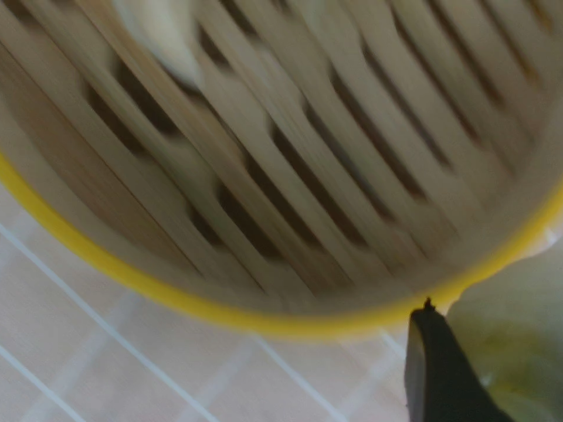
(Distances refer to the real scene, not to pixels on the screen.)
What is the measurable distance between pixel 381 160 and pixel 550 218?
7.1 centimetres

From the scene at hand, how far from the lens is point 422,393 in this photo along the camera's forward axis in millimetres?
84

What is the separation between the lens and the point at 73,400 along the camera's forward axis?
0.234 m

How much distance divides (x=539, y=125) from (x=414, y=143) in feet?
0.164

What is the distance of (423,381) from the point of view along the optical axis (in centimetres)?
8.6

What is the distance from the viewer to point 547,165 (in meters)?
0.216

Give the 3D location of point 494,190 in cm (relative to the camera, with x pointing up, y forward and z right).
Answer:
(0.9, 22.0, 8.8)

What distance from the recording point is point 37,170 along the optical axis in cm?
21.5

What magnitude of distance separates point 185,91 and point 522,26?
0.134 m

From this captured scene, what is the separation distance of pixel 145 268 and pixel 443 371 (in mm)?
154

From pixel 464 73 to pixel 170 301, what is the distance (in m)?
0.149

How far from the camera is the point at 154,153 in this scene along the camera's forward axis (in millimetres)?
217

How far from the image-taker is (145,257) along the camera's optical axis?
218 millimetres

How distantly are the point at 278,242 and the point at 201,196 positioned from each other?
0.037m

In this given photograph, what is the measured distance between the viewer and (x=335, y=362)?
9.29 inches

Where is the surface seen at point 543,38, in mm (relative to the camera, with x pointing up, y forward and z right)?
(68, 211, 103)

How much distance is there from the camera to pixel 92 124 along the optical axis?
215mm

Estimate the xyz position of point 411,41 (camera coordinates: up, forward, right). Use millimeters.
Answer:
(67, 211, 51)
